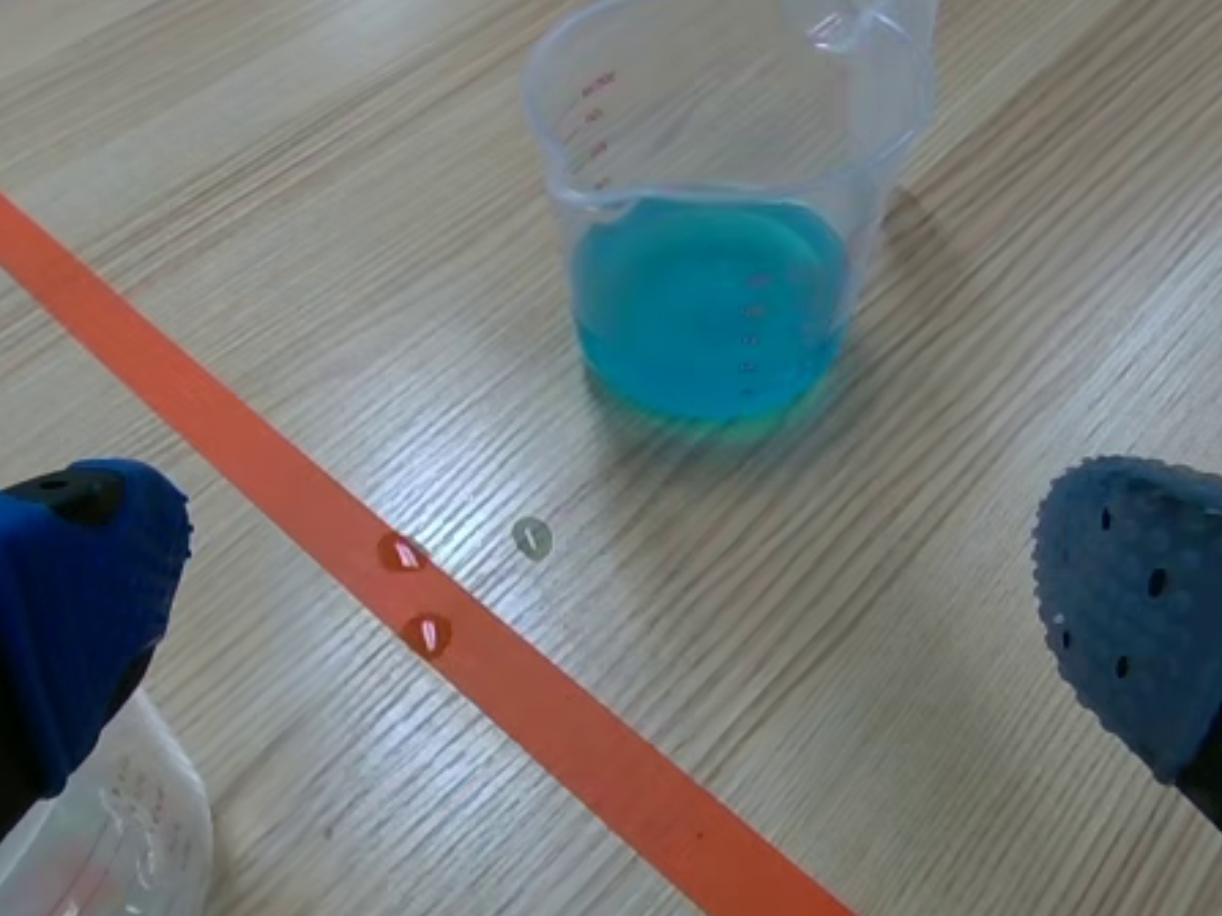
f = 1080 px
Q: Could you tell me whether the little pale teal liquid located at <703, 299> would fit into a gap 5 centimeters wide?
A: No.
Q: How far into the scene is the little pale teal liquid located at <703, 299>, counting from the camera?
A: 25.1 centimeters.
